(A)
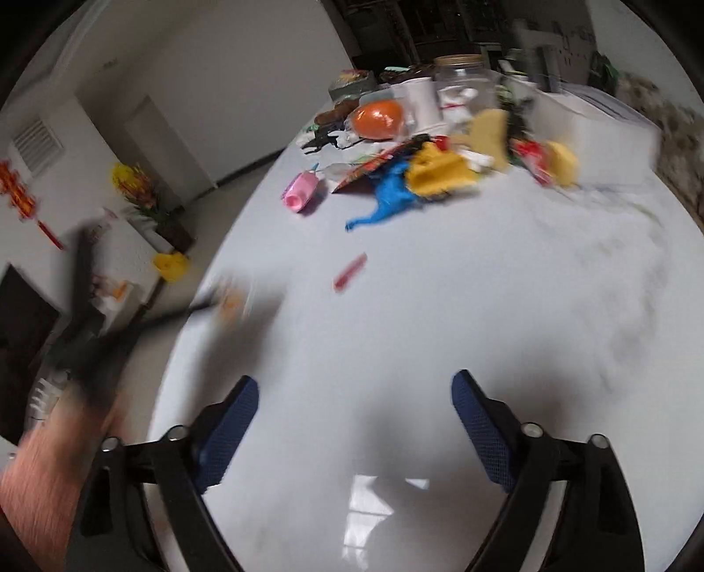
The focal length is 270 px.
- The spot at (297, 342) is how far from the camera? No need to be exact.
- 24 cm.
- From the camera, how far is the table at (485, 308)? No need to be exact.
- 20 cm.
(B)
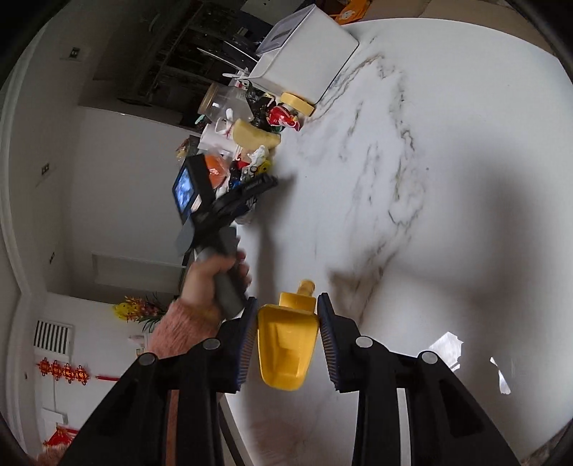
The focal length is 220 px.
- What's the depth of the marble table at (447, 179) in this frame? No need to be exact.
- 15 cm.
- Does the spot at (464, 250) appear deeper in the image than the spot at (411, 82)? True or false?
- False.
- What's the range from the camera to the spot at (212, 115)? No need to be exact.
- 46 cm.
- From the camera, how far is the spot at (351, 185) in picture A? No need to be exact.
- 37 cm.
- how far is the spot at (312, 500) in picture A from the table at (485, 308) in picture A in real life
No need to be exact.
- 20 cm.
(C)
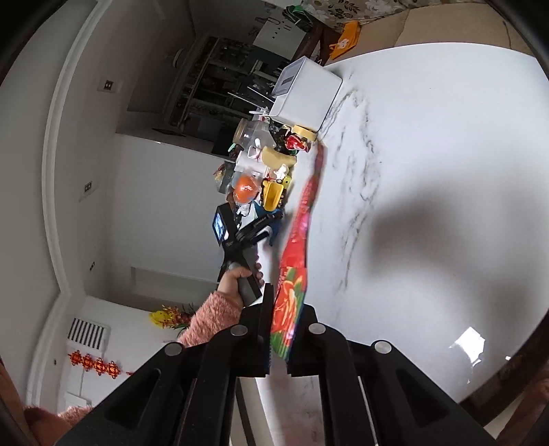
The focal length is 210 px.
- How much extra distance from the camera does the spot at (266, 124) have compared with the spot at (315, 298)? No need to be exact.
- 30 cm.
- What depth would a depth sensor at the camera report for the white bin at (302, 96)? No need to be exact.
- 38 cm.
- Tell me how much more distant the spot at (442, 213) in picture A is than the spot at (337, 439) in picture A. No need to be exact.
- 9 cm.
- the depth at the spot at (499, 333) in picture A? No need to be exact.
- 18 cm.
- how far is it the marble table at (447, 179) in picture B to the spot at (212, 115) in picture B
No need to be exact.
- 54 cm.
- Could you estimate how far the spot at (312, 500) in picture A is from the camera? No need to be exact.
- 16 cm.
